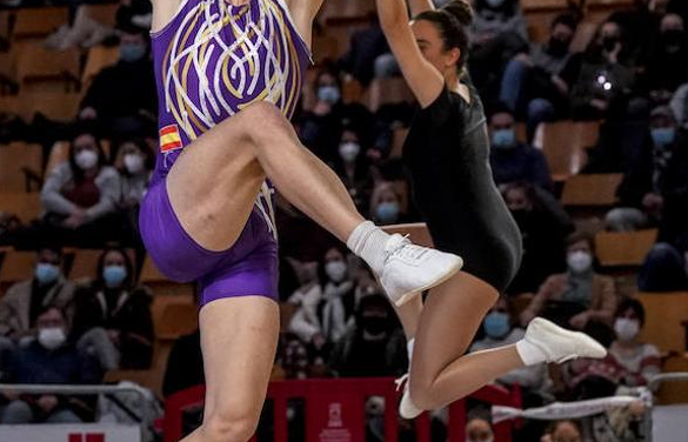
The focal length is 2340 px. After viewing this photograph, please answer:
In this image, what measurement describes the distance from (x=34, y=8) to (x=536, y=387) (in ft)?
28.1

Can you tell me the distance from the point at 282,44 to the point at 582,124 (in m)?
10.5

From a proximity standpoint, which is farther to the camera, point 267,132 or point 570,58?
point 570,58

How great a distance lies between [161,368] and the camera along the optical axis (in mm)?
16025

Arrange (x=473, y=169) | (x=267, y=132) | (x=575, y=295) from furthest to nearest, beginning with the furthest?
(x=575, y=295) > (x=473, y=169) > (x=267, y=132)

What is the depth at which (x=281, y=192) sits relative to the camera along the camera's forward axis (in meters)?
6.16

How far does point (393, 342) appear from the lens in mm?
14092

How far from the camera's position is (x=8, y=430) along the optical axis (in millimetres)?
13224

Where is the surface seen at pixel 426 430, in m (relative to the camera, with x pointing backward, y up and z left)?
(-12.61, -1.13, -0.44)

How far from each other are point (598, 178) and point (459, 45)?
26.8ft

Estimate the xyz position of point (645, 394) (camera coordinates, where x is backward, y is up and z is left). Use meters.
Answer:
(-12.43, -0.92, -1.60)

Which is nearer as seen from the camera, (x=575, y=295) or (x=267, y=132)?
(x=267, y=132)

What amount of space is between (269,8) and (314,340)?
787cm

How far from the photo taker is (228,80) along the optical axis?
670cm

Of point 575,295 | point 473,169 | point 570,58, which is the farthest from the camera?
point 570,58

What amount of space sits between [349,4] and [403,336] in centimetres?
579

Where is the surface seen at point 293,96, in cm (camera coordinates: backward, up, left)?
(-685, 36, 15)

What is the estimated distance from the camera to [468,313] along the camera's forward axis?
8.30m

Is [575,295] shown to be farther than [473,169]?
Yes

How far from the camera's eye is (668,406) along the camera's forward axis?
12.7m

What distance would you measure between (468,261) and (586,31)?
10165 mm

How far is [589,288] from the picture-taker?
14640 millimetres

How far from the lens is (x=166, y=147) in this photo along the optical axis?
6.83 metres
